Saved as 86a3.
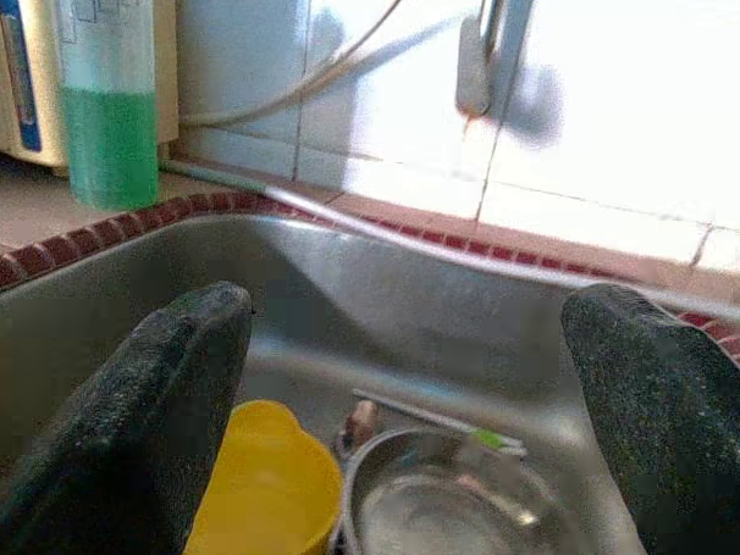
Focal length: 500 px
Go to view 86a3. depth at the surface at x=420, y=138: 45.4 cm.
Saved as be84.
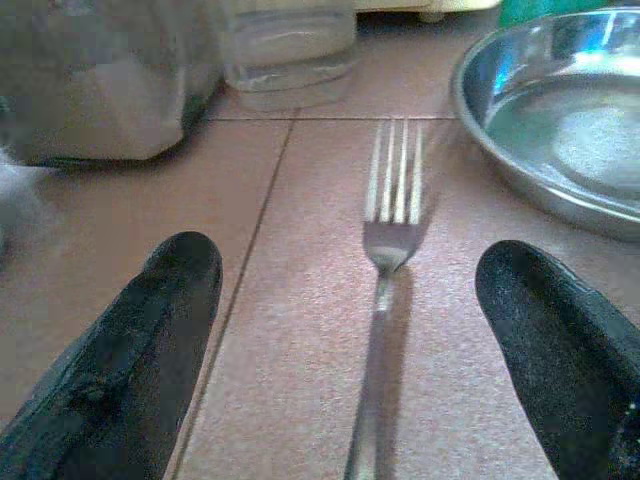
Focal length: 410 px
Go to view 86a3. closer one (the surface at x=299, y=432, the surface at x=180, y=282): The surface at x=299, y=432.
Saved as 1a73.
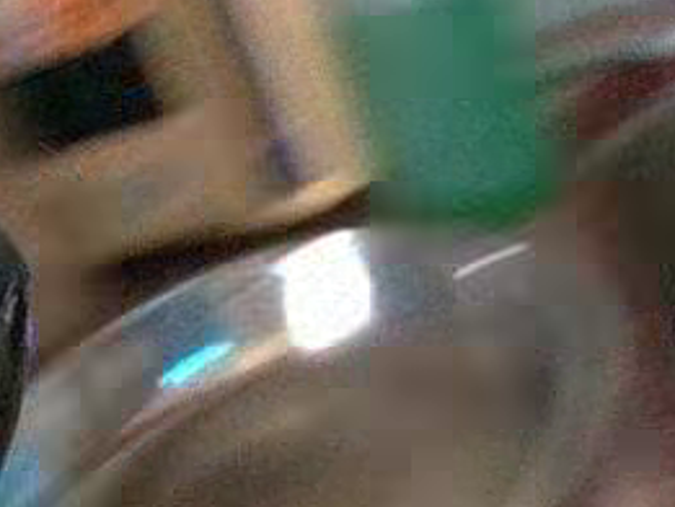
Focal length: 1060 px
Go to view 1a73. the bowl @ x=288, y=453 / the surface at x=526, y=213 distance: 12.5 cm.
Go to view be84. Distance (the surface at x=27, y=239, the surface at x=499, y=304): 20.7 cm.
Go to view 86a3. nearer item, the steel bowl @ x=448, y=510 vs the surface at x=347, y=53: The steel bowl @ x=448, y=510.
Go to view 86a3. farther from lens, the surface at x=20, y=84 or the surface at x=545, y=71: The surface at x=545, y=71.
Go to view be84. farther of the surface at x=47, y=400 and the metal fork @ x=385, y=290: The metal fork @ x=385, y=290.
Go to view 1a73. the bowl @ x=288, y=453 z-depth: 26.0 cm.
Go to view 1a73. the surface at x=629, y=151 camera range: 39.5 cm.
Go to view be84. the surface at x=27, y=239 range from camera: 19.0 cm.
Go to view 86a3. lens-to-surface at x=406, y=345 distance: 42.7 cm.
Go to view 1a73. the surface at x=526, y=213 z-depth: 33.9 cm.
